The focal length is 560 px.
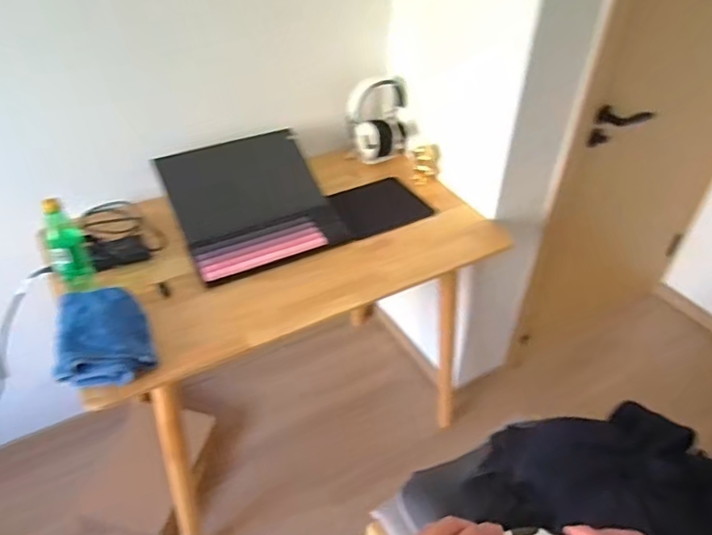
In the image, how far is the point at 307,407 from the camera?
2.038 m

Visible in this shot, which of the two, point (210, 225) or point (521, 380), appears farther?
point (521, 380)

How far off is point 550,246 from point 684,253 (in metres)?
0.831

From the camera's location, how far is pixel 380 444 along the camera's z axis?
82.95 inches

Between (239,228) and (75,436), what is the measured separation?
84.1cm

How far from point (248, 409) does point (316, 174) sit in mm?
889

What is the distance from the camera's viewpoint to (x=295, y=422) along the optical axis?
6.635 feet

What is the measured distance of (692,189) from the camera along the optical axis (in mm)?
2071

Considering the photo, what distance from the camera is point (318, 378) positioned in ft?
6.757

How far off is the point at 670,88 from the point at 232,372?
1695 millimetres

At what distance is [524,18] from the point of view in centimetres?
118.2

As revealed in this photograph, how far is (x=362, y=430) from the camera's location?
2100 millimetres

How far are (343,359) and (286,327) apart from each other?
39.20 inches

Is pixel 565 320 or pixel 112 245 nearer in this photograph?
pixel 112 245

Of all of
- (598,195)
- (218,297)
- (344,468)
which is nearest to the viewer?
(218,297)

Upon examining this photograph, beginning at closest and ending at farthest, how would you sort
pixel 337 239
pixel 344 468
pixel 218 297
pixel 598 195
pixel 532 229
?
1. pixel 218 297
2. pixel 337 239
3. pixel 532 229
4. pixel 598 195
5. pixel 344 468

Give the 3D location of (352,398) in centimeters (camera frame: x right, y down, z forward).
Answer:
(-1.4, 49.1, 210.5)

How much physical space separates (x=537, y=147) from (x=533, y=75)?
21.2cm

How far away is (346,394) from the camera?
2102mm

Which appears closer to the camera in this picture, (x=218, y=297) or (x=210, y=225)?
(x=218, y=297)

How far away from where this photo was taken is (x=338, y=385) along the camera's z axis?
2088 millimetres

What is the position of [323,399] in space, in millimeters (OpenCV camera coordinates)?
(-121, 487, 2062)

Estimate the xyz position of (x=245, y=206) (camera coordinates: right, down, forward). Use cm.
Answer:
(-27.8, -15.3, 140.2)
